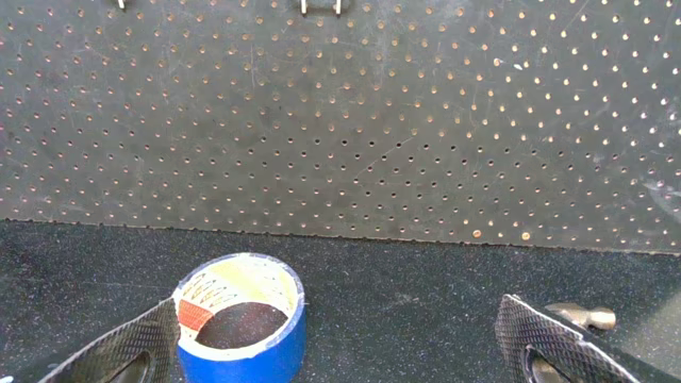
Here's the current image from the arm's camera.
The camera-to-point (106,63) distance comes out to 310 mm.
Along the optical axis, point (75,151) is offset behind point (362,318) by 62 mm.
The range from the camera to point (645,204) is 348 mm.
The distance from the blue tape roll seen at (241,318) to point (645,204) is 403 mm.
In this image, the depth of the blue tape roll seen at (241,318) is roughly 278 mm.
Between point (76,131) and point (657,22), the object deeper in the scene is point (76,131).
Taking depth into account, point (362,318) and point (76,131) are 323 mm apart.
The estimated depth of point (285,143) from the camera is 332 mm.
